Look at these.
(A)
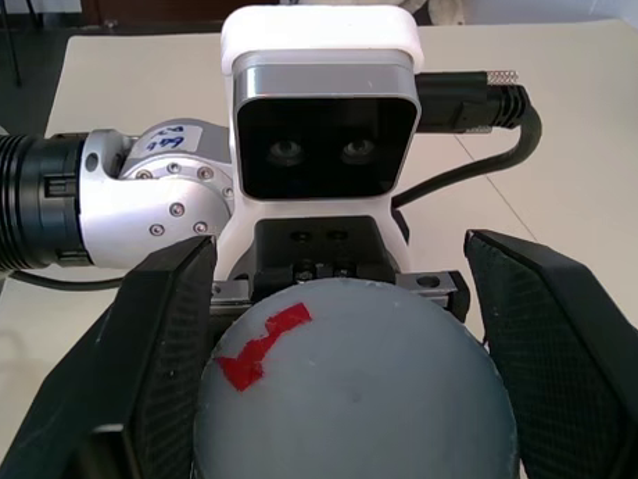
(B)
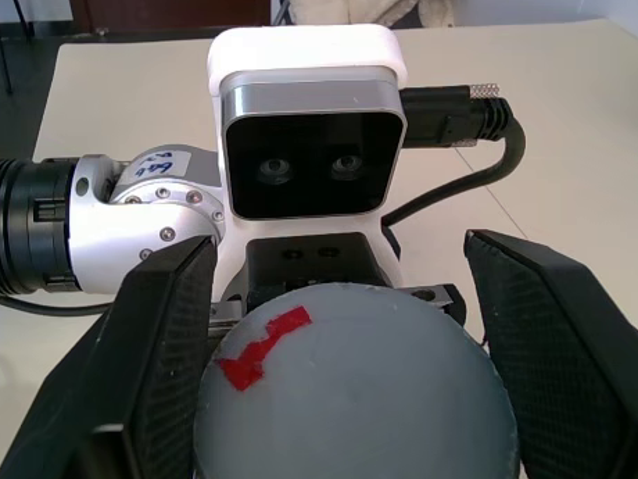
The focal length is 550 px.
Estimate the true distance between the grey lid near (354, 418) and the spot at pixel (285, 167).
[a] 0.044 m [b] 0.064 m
b
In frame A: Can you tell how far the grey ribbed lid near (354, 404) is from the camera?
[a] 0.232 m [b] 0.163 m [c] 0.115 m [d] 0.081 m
d
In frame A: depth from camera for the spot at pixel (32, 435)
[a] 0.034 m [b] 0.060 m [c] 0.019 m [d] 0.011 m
b
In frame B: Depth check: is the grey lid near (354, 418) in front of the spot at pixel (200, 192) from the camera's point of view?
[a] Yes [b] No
a
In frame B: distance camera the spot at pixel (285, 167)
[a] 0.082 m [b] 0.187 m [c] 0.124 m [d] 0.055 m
c
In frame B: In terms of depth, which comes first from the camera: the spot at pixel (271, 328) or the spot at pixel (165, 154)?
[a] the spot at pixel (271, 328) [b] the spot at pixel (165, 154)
a
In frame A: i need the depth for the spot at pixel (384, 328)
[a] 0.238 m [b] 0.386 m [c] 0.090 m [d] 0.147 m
c
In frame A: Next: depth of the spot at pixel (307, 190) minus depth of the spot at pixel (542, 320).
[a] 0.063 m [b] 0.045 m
a
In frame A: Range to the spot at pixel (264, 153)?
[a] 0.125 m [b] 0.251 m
a
